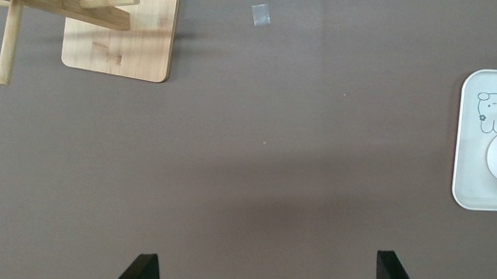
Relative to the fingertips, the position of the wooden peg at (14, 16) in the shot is higher.
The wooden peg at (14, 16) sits 320 millimeters from the camera.
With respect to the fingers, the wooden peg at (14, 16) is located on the left.
